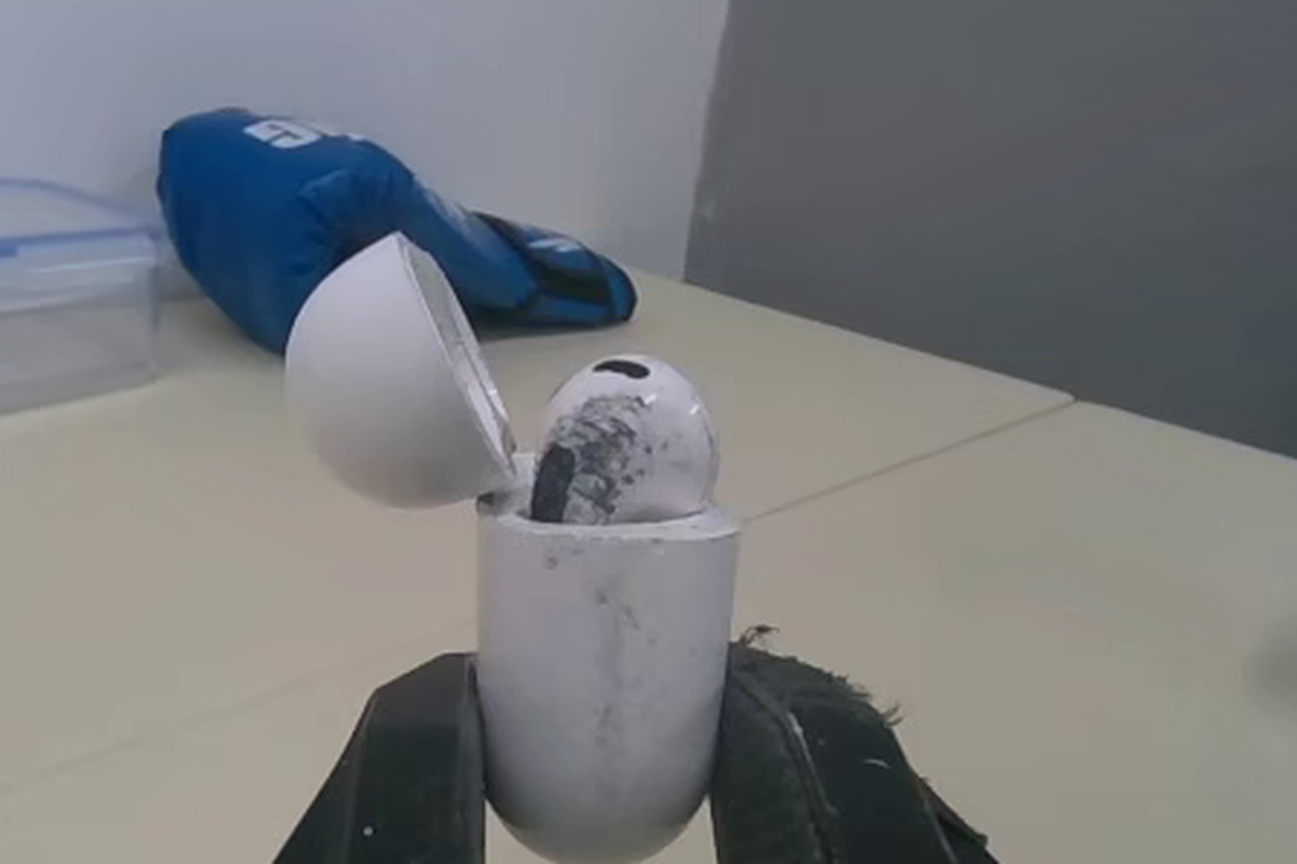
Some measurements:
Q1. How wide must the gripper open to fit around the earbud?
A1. approx. 1.2 cm

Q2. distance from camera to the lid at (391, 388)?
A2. approx. 8.2 cm

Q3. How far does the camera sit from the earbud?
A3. approx. 8.2 cm

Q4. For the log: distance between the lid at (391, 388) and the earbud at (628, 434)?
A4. approx. 1.7 cm

